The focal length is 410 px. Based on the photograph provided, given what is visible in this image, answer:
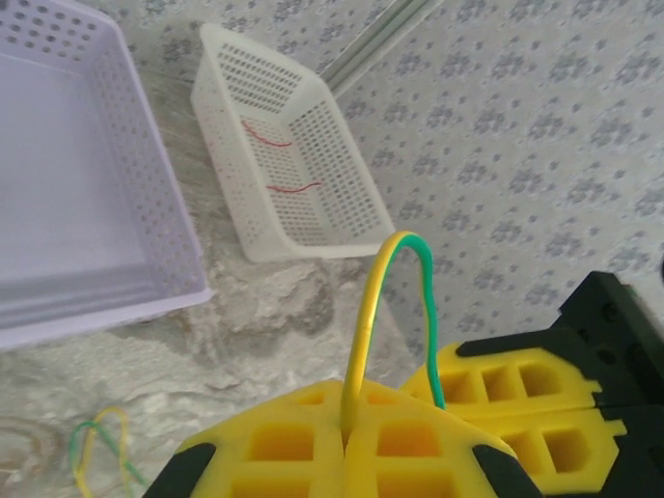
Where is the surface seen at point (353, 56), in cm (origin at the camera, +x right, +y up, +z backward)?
(3.0, 36.3, -76.2)

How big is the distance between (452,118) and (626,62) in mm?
249

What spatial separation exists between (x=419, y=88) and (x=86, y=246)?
589 mm

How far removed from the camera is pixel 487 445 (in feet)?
0.21

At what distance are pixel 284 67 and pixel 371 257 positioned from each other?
0.36 meters

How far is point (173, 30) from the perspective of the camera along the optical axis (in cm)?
54.7

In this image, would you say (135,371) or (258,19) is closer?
(135,371)

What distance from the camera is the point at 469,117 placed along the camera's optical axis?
685mm

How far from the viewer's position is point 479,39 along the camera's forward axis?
26.02 inches

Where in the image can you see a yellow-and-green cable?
(396, 246)

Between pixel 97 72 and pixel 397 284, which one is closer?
pixel 97 72

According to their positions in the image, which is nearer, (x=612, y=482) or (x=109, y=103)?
(x=612, y=482)

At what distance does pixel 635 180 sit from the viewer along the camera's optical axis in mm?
569

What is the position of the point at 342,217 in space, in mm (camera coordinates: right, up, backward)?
(10, 54, -682)

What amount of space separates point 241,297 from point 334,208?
0.26 meters

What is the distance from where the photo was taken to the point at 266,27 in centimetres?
62.0

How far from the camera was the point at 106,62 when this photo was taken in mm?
447

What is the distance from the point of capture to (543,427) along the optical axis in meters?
0.11
